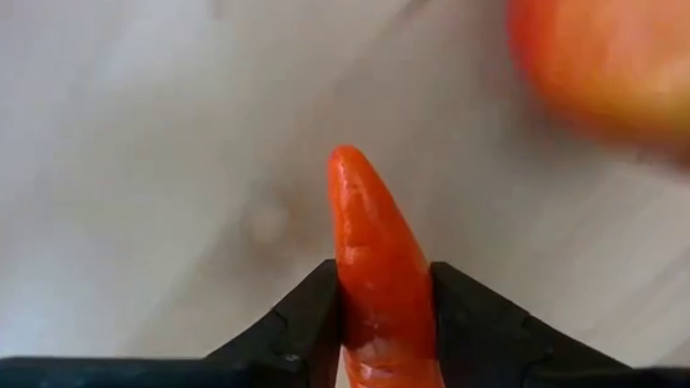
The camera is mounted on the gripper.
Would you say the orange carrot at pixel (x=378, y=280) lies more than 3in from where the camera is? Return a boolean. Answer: True
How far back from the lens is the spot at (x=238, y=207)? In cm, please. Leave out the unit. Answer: 12.0
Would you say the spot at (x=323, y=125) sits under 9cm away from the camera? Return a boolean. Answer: False
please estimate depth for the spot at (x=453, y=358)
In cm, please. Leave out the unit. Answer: 8.1
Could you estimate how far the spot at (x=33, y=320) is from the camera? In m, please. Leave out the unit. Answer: 0.126
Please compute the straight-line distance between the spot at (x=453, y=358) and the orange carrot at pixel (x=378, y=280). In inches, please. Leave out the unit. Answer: 0.9
